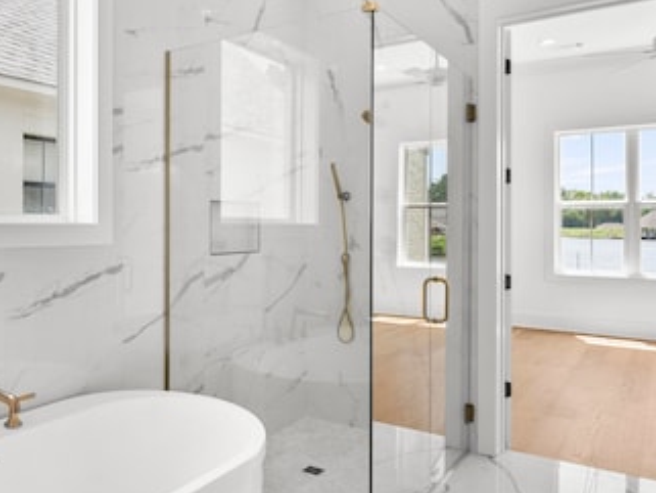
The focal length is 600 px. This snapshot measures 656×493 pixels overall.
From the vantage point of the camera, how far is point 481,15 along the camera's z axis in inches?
133

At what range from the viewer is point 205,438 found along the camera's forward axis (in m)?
2.09

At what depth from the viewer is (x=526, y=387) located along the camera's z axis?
479 cm

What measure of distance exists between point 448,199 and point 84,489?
7.17 ft

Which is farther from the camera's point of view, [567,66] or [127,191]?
[567,66]

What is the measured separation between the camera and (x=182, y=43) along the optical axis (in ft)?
8.82

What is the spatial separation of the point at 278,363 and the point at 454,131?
1.49 metres

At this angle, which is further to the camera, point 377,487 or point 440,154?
point 440,154

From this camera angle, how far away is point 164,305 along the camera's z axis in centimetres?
260

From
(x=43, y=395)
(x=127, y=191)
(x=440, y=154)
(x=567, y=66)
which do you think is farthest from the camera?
(x=567, y=66)

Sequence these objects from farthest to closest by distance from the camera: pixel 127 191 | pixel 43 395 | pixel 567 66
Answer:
pixel 567 66 → pixel 127 191 → pixel 43 395

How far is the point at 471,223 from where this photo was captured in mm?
3404

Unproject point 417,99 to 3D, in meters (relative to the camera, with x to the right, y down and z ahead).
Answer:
(0.38, -0.66, 2.80)

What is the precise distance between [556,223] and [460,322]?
4108 mm

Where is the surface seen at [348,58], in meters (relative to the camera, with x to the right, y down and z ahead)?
(0.07, -0.79, 2.58)

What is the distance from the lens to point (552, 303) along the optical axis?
7.06 meters

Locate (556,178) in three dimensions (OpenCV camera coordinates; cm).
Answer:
(236, -73, 704)

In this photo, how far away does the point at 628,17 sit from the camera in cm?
530

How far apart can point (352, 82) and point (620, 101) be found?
512 cm

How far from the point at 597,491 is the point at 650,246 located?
14.6 feet

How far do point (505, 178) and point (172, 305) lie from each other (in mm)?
1910

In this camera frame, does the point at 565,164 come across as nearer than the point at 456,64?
No

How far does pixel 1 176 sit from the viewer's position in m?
2.00
